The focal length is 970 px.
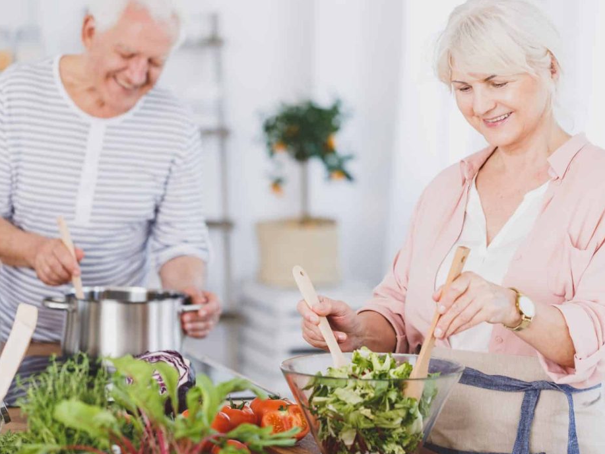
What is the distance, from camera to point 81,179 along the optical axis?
2637 millimetres

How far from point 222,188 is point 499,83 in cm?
297

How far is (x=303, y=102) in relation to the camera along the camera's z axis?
4333mm

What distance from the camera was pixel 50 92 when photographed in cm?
264

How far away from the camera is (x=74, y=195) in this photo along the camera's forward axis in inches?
104

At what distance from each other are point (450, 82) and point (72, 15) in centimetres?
289

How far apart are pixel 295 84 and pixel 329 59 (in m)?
0.23

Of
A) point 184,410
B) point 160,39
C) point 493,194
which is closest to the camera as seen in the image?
point 184,410

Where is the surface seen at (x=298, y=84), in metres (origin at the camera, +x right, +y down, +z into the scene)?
(-0.02, -0.71, 4.80)

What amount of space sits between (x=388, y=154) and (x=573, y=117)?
9.65 ft

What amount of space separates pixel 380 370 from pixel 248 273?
3.41m

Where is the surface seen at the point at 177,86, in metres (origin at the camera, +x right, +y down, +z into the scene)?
(-0.59, -0.67, 4.60)

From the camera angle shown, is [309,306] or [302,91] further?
[302,91]

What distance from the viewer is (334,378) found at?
1397 millimetres

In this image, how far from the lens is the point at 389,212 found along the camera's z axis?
444cm

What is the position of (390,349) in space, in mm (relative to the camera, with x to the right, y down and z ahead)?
(179, 249, 1977)

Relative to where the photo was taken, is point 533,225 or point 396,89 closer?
point 533,225

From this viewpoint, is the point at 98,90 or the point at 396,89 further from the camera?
the point at 396,89

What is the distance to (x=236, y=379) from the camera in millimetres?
1248

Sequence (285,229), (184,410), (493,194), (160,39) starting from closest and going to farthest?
(184,410) < (493,194) < (160,39) < (285,229)

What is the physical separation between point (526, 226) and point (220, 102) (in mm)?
2947

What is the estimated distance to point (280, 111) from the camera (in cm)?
435

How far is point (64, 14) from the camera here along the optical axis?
438 cm
